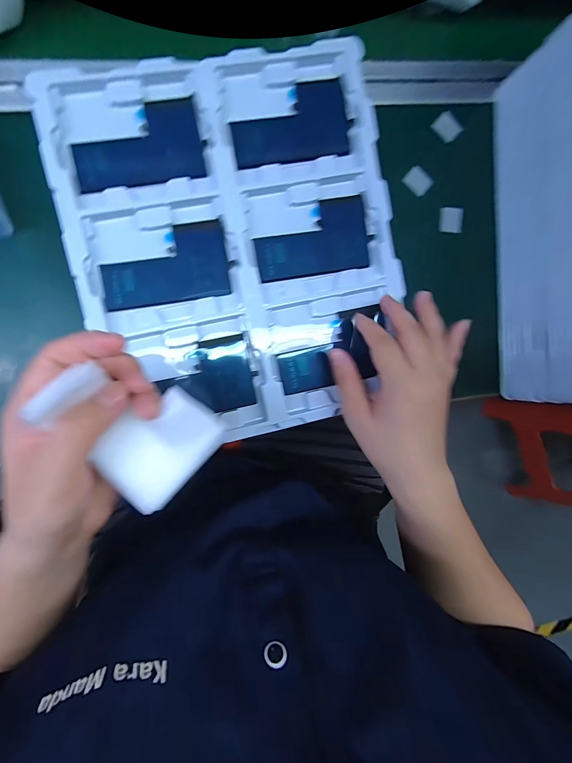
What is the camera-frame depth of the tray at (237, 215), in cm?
28.3
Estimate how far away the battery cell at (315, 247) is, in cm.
29.3
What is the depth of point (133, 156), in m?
0.267
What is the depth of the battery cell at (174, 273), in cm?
27.8
